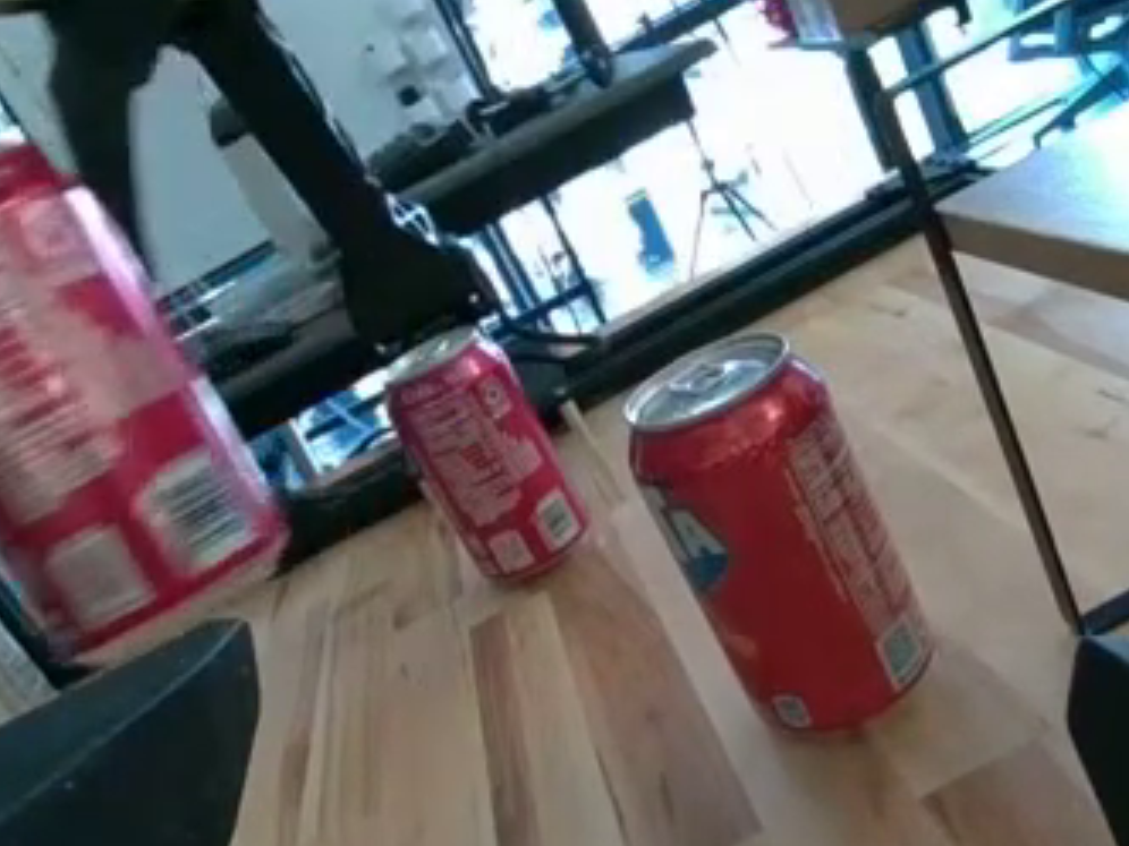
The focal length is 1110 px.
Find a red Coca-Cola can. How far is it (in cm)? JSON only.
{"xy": [743, 453], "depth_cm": 31.6}
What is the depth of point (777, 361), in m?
0.325
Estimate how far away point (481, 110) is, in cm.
125.3
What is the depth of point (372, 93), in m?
3.081
